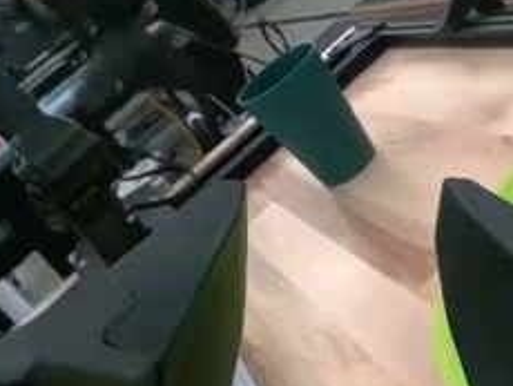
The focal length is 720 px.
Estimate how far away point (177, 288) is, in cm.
7.0
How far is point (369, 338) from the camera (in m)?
0.430
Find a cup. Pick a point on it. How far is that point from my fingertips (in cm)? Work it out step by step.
Where the fingertips would meet: at (344, 211), depth ≈ 10.9 cm
Cup: at (311, 114), depth ≈ 59.8 cm
Ahead = object depth - fingertip depth = 59.8 - 10.9 = 48.9 cm
Right of the fingertips ≈ 1.9 cm
Down from the fingertips ≈ 0.3 cm
Distance = sqrt(ahead^2 + right^2 + down^2) = sqrt(48.9^2 + 1.9^2 + 0.3^2) = 48.9 cm
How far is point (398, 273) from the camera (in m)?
0.465
